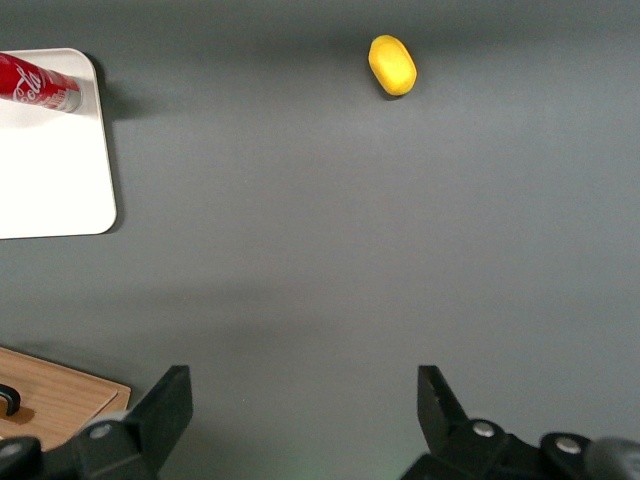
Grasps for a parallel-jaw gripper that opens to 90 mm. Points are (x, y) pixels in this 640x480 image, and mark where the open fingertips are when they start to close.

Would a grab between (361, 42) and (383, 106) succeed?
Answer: No

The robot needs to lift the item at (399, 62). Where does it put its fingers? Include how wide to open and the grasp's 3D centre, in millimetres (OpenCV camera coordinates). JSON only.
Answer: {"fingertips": [[368, 80], [412, 55]], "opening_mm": 68, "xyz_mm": [89, -234, 521]}

